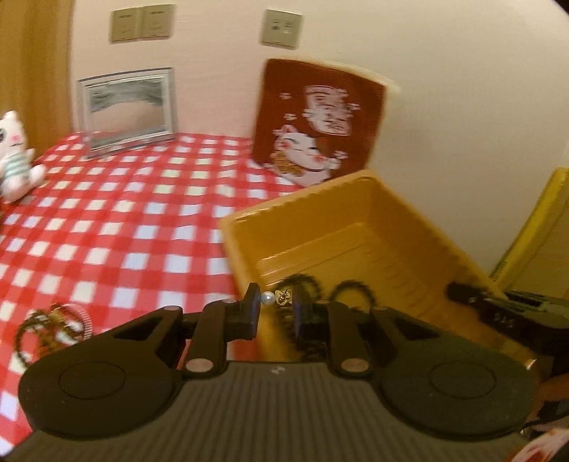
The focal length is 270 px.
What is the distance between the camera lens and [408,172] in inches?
28.36

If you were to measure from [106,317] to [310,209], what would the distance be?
26.0 cm

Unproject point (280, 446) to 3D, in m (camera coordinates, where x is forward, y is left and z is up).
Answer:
(0.036, 0.000, -0.040)

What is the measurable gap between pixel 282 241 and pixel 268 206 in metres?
0.049

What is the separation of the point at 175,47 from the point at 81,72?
0.271 metres

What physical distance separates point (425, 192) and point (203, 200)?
70.7 cm

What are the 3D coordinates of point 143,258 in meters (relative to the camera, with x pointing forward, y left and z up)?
(0.289, 0.162, -0.039)

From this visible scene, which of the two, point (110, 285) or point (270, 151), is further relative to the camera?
point (270, 151)

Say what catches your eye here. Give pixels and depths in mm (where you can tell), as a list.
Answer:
- red-and-white checked tablecloth (106,230): 308 mm
- small pearl earring (270,297)

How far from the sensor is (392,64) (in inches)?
20.77

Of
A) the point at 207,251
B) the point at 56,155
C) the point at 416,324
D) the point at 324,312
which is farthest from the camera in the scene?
the point at 56,155

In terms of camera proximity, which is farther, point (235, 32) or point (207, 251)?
point (235, 32)

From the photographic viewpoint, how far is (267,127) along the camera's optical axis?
0.470 meters

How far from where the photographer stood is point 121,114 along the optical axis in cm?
44.9

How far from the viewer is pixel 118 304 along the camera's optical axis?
0.233 meters

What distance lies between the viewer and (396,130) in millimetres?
640

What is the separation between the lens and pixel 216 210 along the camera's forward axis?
384 millimetres

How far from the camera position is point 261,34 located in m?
0.477
